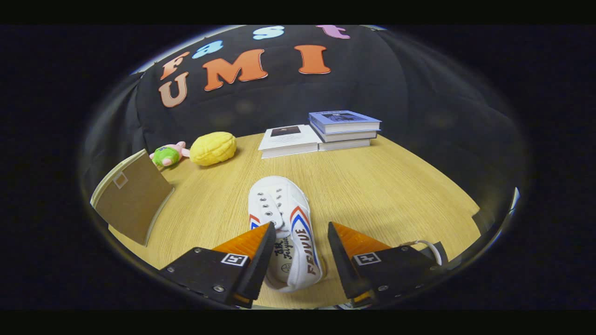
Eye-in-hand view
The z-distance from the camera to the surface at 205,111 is 64.9 centimeters.
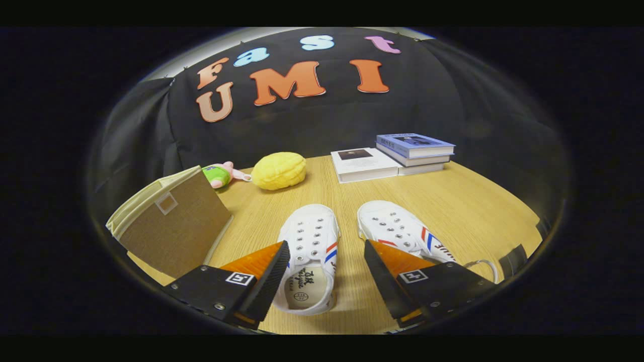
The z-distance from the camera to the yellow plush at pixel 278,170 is 39.0 centimeters.
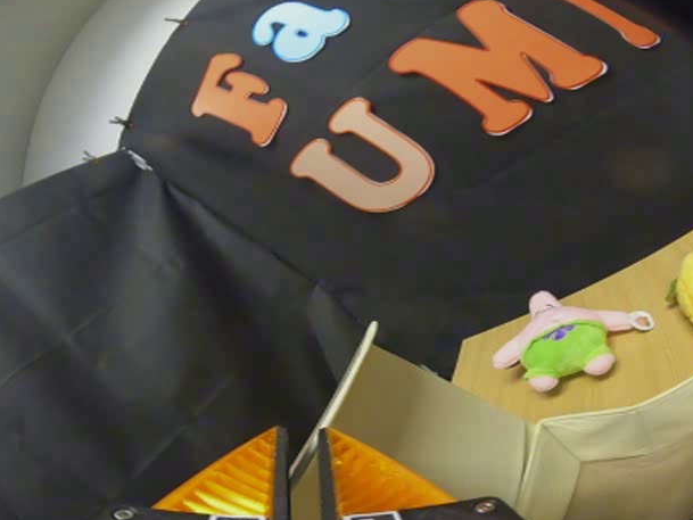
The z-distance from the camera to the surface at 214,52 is 74.8 centimeters.
